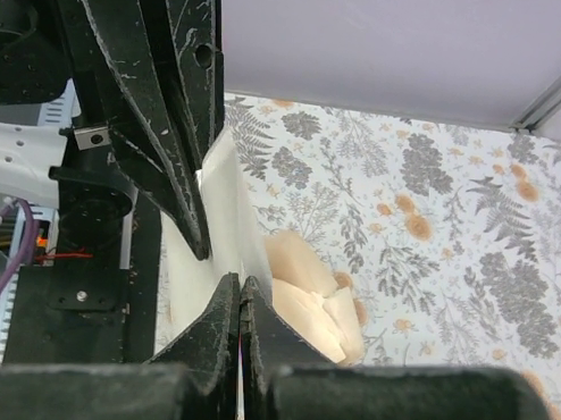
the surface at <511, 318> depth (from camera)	24 in.
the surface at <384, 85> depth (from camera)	31 in.
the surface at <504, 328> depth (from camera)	23 in.
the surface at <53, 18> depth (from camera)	10 in.
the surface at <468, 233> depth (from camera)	26 in.
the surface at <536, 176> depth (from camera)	31 in.
